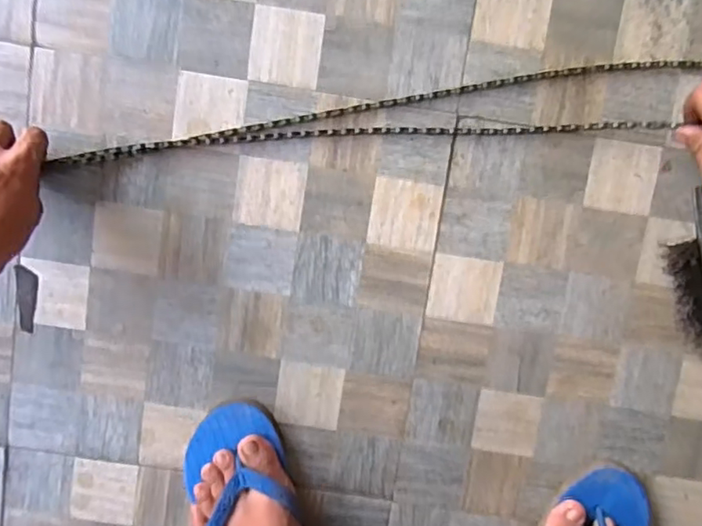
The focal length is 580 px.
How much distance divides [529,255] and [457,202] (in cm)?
8.8

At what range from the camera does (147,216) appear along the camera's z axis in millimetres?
571

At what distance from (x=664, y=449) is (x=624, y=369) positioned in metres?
0.096

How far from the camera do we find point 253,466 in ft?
1.880

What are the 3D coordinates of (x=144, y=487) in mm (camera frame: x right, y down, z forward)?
(-213, 232, 623)

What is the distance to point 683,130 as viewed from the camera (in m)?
0.506

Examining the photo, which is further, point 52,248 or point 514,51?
point 52,248

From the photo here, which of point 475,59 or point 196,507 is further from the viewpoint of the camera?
point 196,507

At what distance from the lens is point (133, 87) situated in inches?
21.63

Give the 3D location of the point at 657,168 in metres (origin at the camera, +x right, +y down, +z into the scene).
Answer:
(0.294, -0.091, 0.539)

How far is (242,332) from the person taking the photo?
23.16 inches

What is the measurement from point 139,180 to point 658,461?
0.590 m

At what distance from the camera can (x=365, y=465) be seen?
1.990 ft

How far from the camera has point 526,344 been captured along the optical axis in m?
0.575

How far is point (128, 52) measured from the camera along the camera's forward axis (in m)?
0.544

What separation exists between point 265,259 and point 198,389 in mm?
153

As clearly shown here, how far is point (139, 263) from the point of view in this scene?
1.909ft

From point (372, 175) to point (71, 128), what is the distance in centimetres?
28.6

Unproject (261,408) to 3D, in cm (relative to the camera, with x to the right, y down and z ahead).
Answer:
(-8.9, 14.6, 59.6)

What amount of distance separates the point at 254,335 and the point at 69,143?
0.828 feet
